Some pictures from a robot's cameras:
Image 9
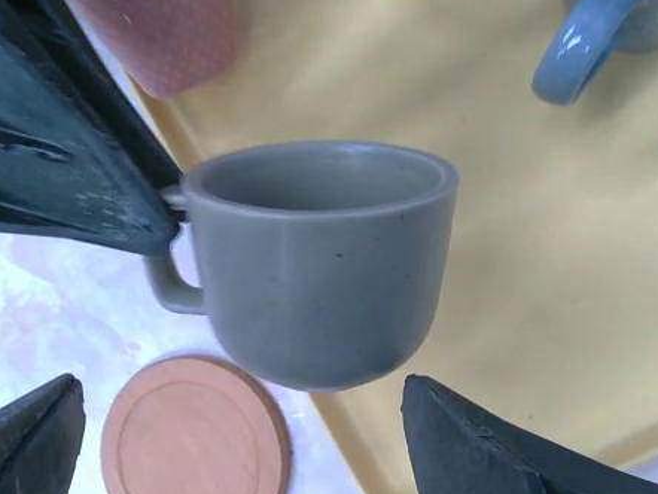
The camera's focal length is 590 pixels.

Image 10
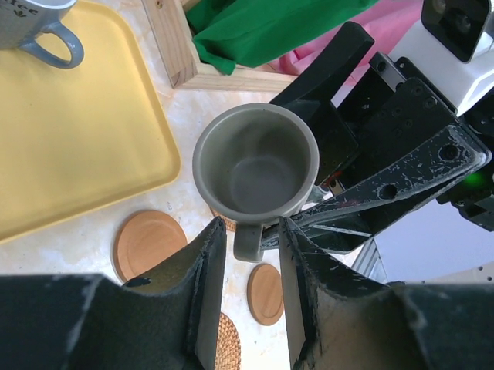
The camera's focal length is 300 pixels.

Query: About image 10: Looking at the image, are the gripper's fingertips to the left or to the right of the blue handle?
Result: right
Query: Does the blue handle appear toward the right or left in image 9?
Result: right
